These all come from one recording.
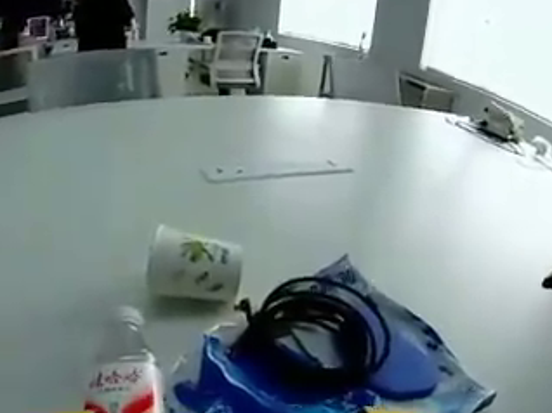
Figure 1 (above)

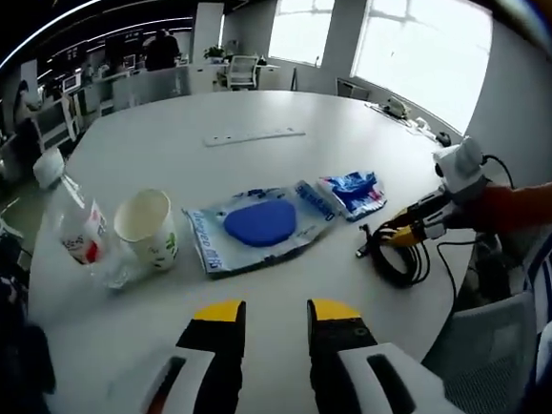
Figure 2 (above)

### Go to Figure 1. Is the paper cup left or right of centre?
left

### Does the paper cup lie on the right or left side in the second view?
left

